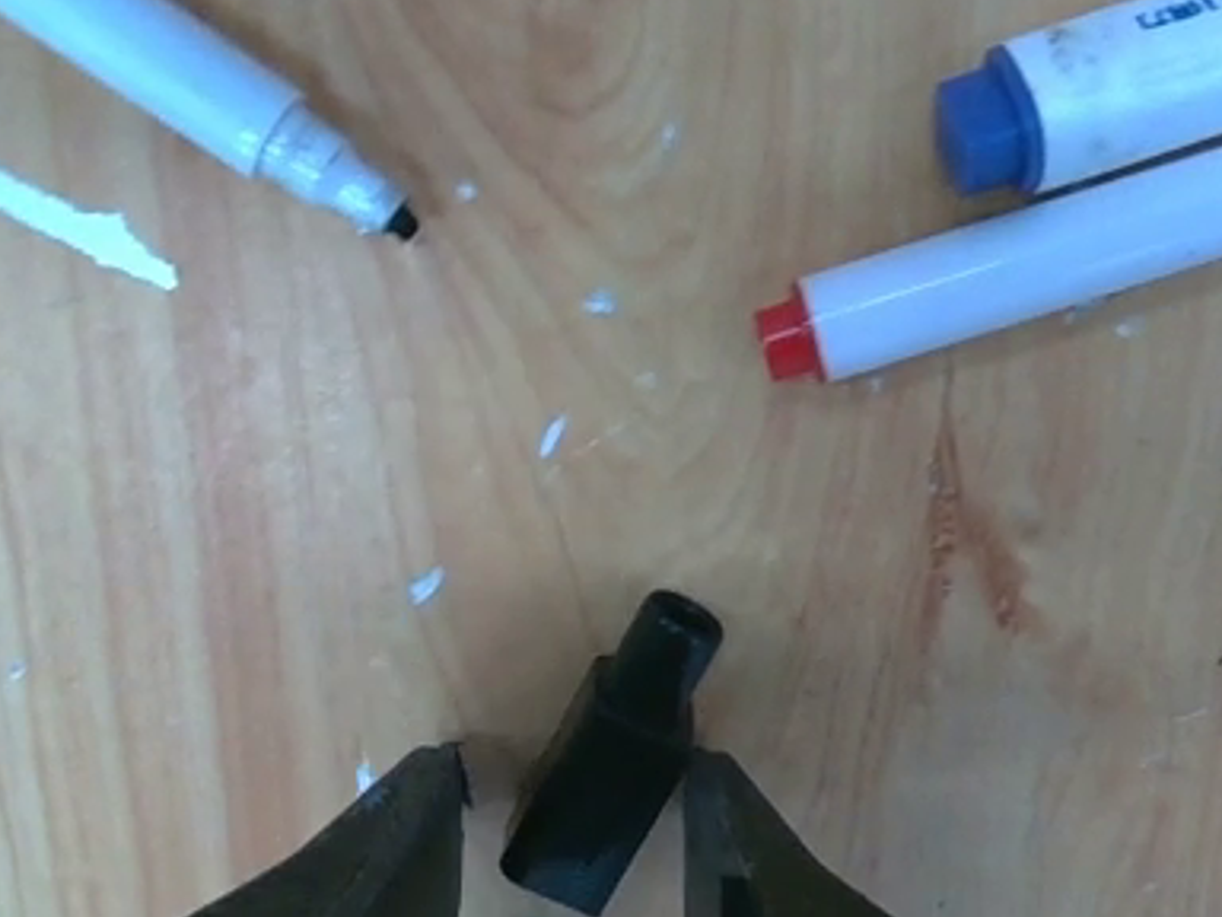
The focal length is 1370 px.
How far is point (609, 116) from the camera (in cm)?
12.5
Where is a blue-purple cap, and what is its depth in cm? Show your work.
Location: (988, 116)
Opposite edges: (982, 69), (993, 190)
Span in the image = √((993 - 982)² + (190 - 69)²) = 121 px
True span ≈ 1.0 cm
Distance = focal length · true span / span in the image = 1370 · 1.0 / 121 = 11.3 cm
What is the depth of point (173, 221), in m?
0.130
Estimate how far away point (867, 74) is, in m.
0.122
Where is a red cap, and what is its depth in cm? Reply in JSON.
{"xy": [781, 323], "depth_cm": 12.5}
